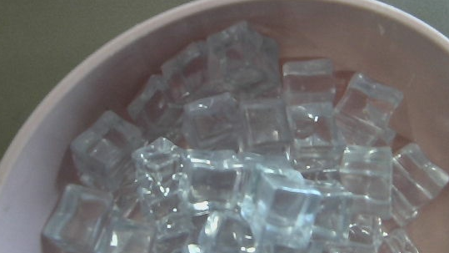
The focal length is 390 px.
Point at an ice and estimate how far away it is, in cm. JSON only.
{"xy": [76, 222], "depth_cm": 16.6}
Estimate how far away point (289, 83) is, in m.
0.170
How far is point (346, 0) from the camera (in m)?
0.121
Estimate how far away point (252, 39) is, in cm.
15.2
